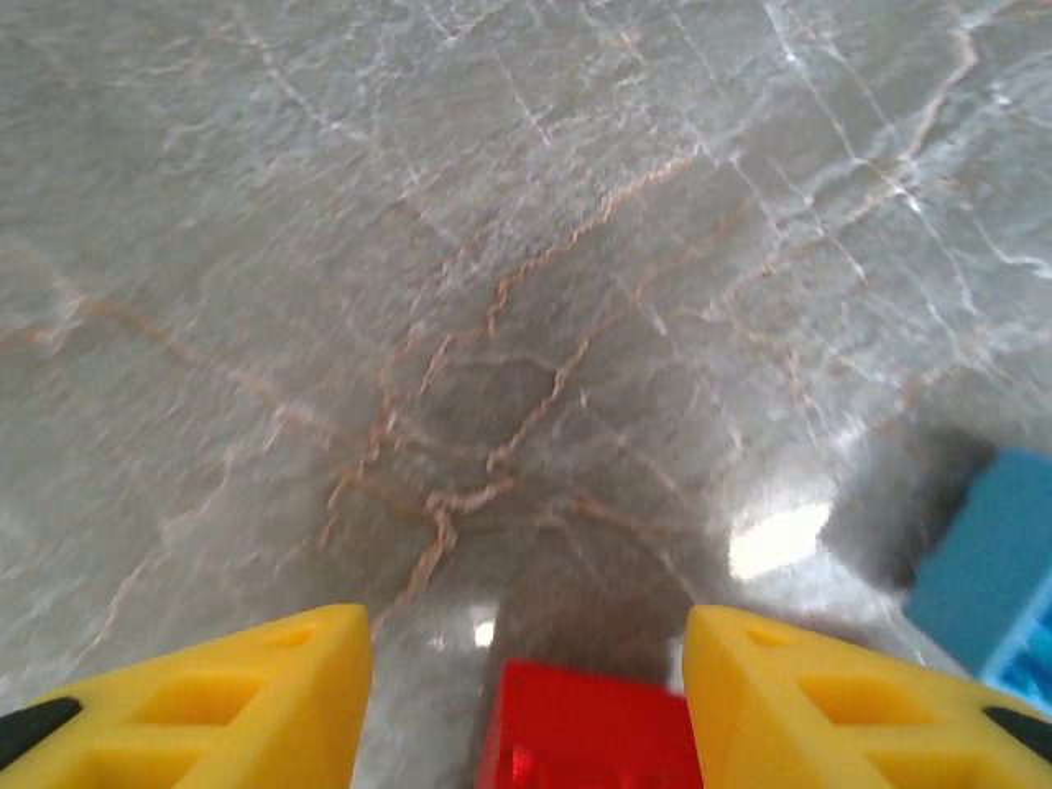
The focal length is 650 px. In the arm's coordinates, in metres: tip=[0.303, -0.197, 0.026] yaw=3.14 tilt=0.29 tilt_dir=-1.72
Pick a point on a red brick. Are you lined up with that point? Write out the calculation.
Red brick: at (590, 730)
Where the gripper would land: (523, 587)
Error right in the picture ≈ 0.009 m
Error up in the picture ≈ -0.015 m
Picture right, in the arm's axes = (cos(yaw), sin(yaw)) = (cos(3.14), sin(3.14)) = (-1.000, 0.002)
Picture up, in the arm's axes = (-sin(yaw), cos(yaw)) = (-0.002, -1.000)
Move = error right × picture right + error up × picture up = 0.009 × (-1.000, 0.002) + (-0.015) × (-0.002, -1.000) = (-0.009, 0.015) m
Target = tip + move = (0.303, -0.197) + (-0.009, 0.015) = (0.294, -0.182) m
Length of the move = √((-0.009)² + 0.015²) = 0.017 m
Lined up (within 0.02 m)? 0.017 < 0.02, so yes
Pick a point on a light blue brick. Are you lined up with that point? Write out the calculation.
Light blue brick: at (995, 561)
Where the gripper would land: (523, 587)
Error right in the picture ≈ 0.068 m
Error up in the picture ≈ 0.009 m
Picture right, in the arm's axes = (cos(yaw), sin(yaw)) = (cos(3.14), sin(3.14)) = (-1.000, 0.002)
Picture up, in the arm's axes = (-sin(yaw), cos(yaw)) = (-0.002, -1.000)
Move = error right × picture right + error up × picture up = 0.068 × (-1.000, 0.002) + 0.009 × (-0.002, -1.000) = (-0.068, -0.009) m
Target = tip + move = (0.303, -0.197) + (-0.068, -0.009) = (0.235, -0.206) m
Length of the move = √((-0.068)² + (-0.009)²) = 0.069 m
Lined up (within 0.02 m)? 0.069 ≥ 0.02, so no
